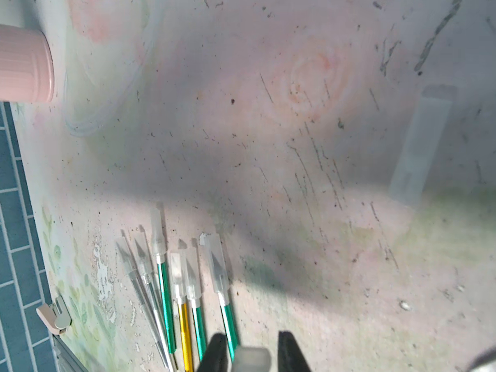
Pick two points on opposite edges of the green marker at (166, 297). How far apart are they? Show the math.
Physical size ≈ 13.9 cm
Endpoints: (153, 209), (174, 352)
Apparent size = √((174 - 153)² + (352 - 209)²) = 145 px
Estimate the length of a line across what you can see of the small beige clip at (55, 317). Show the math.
Physical size ≈ 5.8 cm
Endpoints: (49, 305), (64, 332)
Apparent size = √((64 - 49)² + (332 - 305)²) = 31 px
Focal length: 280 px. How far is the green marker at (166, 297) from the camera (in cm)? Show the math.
Depth = focal length · physical size / apparent size = 280 · 13.9 / 145 = 26.8 cm
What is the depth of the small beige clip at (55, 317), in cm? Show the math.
Depth = focal length · physical size / apparent size = 280 · 5.8 / 31 = 52.4 cm
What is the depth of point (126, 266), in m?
0.312
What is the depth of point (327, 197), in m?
0.152
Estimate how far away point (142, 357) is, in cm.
34.9
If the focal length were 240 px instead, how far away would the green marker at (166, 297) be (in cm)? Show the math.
Depth = focal length · physical size / apparent size = 240 · 13.9 / 145 = 23.0 cm
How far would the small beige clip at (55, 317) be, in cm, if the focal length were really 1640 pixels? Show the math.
Depth = focal length · physical size / apparent size = 1640 · 5.8 / 31 = 306.8 cm
